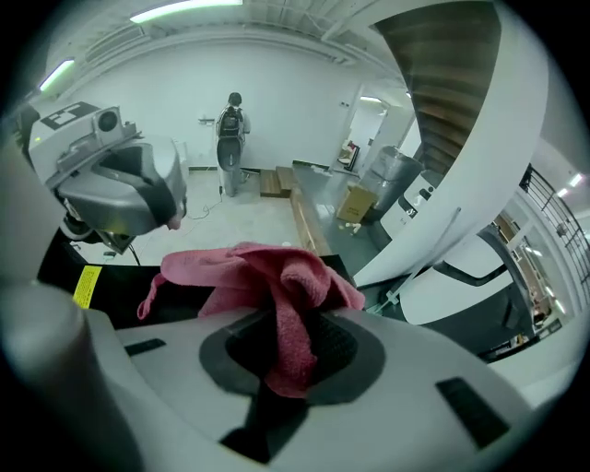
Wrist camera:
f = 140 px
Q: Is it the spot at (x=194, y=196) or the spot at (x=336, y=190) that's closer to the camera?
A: The spot at (x=194, y=196)
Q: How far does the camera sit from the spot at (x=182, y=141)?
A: 2.06 meters
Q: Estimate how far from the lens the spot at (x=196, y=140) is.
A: 2.15 meters
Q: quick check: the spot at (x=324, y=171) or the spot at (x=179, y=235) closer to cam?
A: The spot at (x=179, y=235)
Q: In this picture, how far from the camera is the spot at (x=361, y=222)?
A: 1.93 meters
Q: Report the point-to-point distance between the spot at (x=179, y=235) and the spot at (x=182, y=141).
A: 2.11 meters
